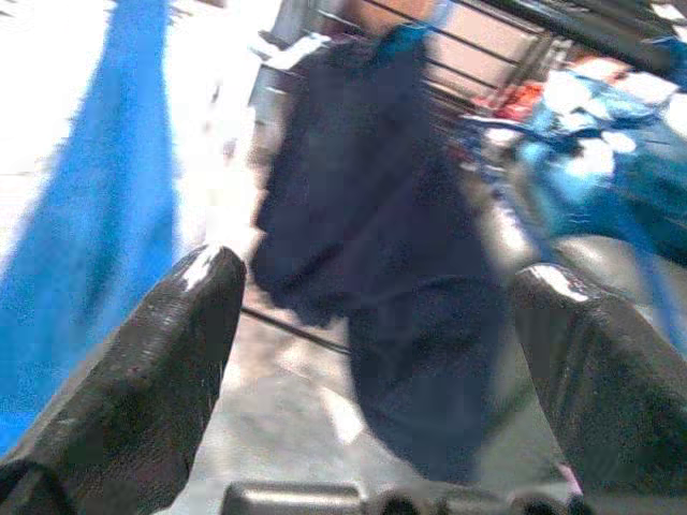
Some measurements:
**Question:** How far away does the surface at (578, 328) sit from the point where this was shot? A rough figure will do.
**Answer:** 8 centimeters.

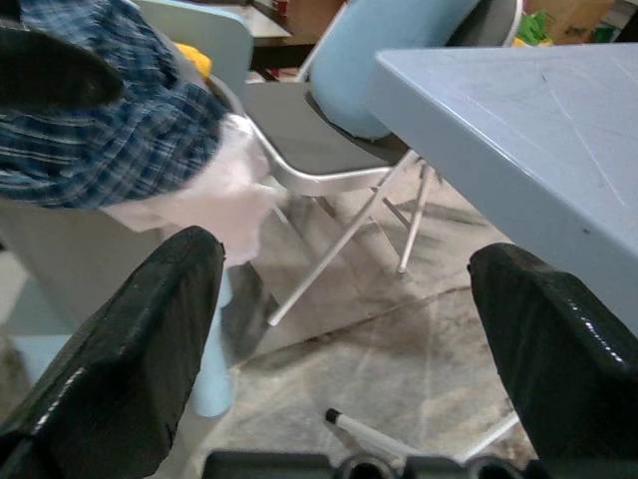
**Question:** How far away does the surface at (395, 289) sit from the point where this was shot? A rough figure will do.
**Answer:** 114 centimeters.

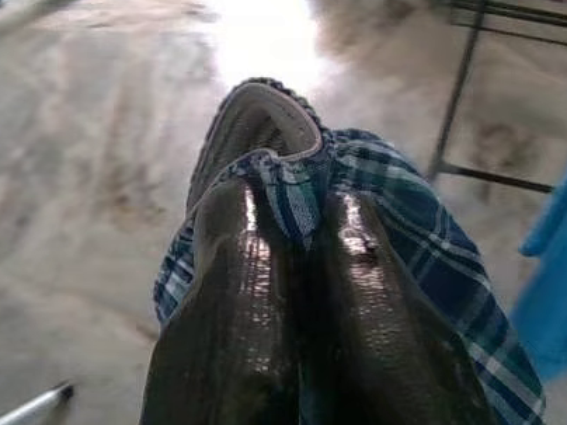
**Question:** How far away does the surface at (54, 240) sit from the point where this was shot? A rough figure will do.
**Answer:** 100 centimeters.

